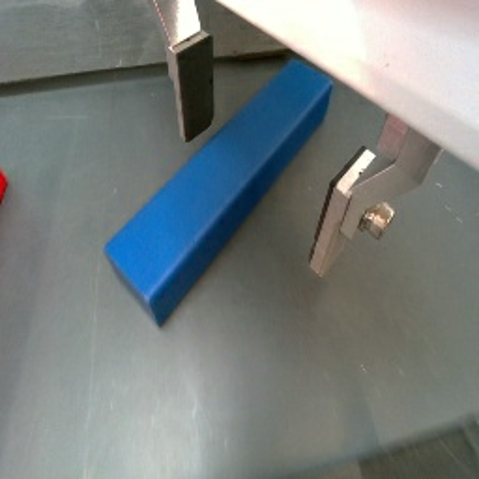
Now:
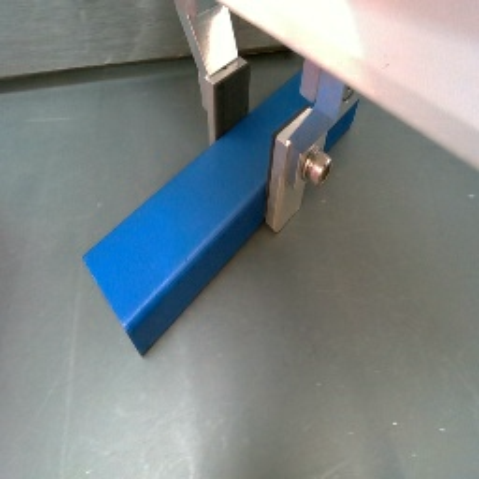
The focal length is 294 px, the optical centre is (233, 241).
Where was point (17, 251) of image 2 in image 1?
[44, 230]
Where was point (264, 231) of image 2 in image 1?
[257, 214]
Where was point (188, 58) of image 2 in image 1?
hidden
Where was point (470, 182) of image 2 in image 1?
[438, 174]
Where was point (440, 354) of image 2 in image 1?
[403, 315]
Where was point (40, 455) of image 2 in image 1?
[71, 391]
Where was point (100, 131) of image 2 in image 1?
[113, 128]
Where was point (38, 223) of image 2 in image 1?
[61, 207]
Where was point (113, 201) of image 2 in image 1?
[126, 188]
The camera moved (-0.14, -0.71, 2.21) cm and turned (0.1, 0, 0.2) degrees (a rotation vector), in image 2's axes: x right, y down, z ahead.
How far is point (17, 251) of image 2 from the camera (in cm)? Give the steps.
Same point in image 1: (44, 230)
Lens distortion: small
Corrected for the turn = (44, 230) rotated by (-0.1, 0, -0.2) degrees = (44, 231)
Disparity in x = 44 - 17 = 27 px
Pixels from centre = 44 - 233 = -189 px
Depth = (focal length · move right - pixels from centre · move ahead) / disparity = (294 · (-0.14) - (-189) · 2.21) / 27 = (-41.16 - (-417.69)) / 27 = 376.53 / 27 = 13.9 cm
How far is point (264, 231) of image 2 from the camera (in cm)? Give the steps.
Same point in image 1: (257, 214)
Lens distortion: small, but non-square pixels can throw off triangulation
Depth by eye ≈ 14.0 cm
